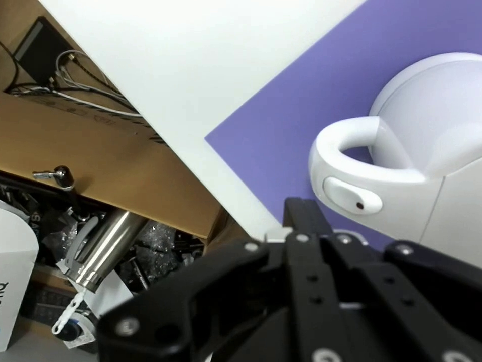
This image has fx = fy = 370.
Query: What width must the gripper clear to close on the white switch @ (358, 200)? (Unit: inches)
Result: 0.6 in
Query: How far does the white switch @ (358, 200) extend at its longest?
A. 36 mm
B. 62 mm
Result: A.
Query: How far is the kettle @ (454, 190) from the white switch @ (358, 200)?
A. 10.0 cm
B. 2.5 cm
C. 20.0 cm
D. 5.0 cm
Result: D.
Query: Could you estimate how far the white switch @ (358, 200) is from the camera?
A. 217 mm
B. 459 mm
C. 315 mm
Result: A.
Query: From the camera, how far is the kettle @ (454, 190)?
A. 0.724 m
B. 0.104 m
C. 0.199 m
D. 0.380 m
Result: C.
